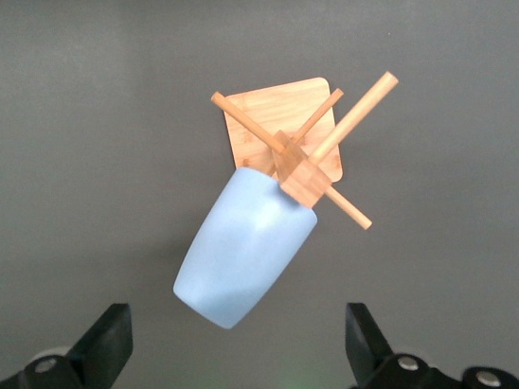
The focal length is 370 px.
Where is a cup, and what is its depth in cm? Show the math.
Pixel: (254, 230)
Edge pixels: (202, 223), (279, 275)
Size in pixels = √((279 - 202)² + (275 - 223)²) = 93 px
Physical size ≈ 7.1 cm
Distance = focal length · physical size / size in pixels = 370 · 7.1 / 93 = 28.2 cm
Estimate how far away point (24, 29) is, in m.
0.54
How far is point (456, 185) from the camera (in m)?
0.58
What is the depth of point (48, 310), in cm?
63.3
